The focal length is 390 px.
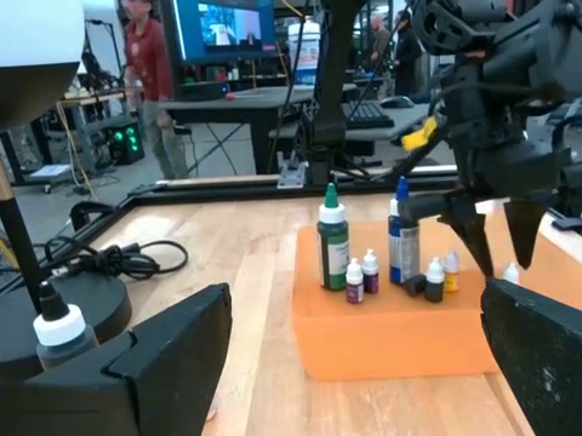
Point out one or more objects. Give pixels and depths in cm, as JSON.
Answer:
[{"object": "green-topped bottle", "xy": [330, 246], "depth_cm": 41.1}, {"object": "blue-topped bottle", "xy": [401, 246], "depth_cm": 40.4}]

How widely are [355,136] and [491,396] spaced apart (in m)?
0.764

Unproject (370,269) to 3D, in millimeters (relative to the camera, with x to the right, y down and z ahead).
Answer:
(84, 54, 409)

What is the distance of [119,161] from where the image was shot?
3.922 metres

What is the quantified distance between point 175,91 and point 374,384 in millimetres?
1163

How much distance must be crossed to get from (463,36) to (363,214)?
0.344m

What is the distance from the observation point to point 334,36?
1.954ft

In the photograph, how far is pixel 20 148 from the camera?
3.698 meters

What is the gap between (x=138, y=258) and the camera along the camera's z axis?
0.497m

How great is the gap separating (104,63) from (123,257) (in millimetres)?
3897

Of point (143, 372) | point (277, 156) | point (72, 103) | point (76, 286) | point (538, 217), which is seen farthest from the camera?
point (72, 103)

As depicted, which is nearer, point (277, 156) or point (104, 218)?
point (104, 218)

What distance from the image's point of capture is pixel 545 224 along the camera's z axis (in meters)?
0.540

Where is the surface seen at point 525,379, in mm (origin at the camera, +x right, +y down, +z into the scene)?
(52, 36, 82)

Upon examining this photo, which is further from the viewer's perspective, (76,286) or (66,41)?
(76,286)

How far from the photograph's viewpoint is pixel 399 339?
28.4 cm

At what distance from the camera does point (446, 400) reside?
0.282m

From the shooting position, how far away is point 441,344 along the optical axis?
28.5 cm
